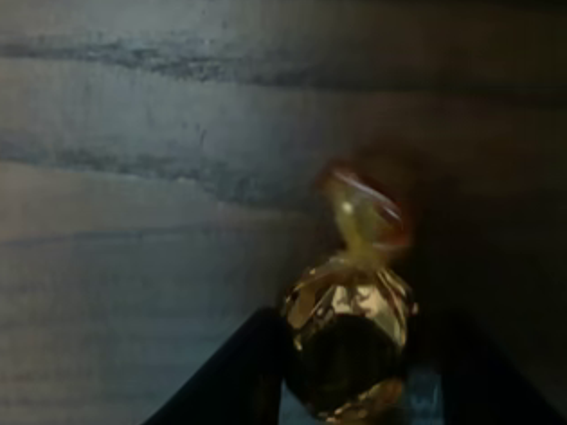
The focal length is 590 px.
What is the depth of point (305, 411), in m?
0.063
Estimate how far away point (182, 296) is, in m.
0.102
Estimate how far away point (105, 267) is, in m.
0.101
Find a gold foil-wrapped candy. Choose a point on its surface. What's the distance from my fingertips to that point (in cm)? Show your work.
Where the fingertips would meet: pixel (370, 309), depth: about 9.9 cm
Gold foil-wrapped candy: pixel (350, 305), depth: about 8.4 cm
Ahead = object depth - fingertip depth = 8.4 - 9.9 = -1.5 cm
Right of the fingertips: about -0.3 cm
Down from the fingertips: about -0.5 cm
Distance = sqrt(ahead^2 + right^2 + down^2) = sqrt((-1.5)^2 + (-0.3)^2 + (-0.5)^2) = 1.6 cm
